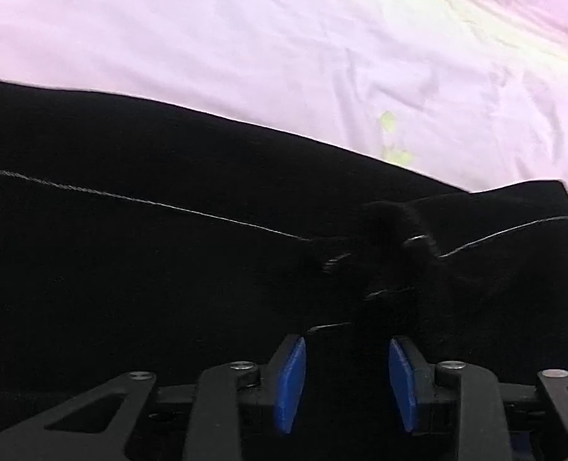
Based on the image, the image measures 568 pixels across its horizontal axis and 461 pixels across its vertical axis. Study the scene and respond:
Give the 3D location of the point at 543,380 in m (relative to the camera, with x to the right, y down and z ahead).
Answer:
(0.055, 0.033, 0.086)

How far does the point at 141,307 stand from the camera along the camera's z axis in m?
0.203

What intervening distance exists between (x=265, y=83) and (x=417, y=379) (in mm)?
277

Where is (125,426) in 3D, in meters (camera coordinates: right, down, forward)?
(-0.030, 0.035, 0.076)

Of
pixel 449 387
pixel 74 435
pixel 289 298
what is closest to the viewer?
pixel 74 435

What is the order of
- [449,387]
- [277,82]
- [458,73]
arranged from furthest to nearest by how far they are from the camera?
[458,73] → [277,82] → [449,387]

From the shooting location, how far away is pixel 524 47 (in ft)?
2.045

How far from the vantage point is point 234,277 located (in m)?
0.220

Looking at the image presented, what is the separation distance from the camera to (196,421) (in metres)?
0.080

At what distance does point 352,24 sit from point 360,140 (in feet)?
0.598

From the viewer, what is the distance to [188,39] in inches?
13.27

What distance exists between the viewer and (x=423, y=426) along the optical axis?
9.4 cm

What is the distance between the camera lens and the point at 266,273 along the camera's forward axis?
8.85 inches

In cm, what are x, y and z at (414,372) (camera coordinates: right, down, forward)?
(3.2, 3.5, 10.8)

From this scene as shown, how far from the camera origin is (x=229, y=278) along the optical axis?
220 millimetres

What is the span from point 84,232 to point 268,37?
247 mm

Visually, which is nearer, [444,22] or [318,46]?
[318,46]

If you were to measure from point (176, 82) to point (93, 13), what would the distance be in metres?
0.108

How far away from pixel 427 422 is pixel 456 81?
17.44 inches

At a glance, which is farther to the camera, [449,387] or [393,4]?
[393,4]

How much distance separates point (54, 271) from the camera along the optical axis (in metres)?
0.197

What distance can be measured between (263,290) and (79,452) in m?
0.157

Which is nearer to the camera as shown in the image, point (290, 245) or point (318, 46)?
point (290, 245)
